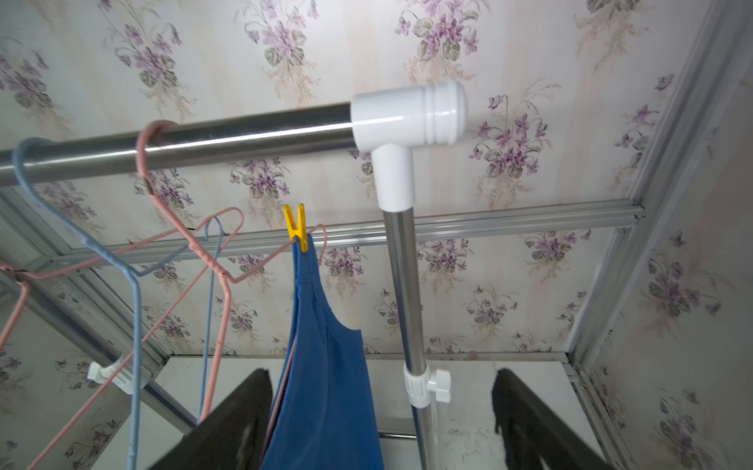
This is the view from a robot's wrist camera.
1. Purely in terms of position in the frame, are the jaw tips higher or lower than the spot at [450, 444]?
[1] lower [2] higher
2
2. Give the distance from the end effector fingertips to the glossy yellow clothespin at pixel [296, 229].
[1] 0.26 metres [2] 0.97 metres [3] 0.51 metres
1
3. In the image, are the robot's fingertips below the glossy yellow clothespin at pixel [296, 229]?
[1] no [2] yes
2
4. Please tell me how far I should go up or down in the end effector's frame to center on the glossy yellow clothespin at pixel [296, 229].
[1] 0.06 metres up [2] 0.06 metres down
2
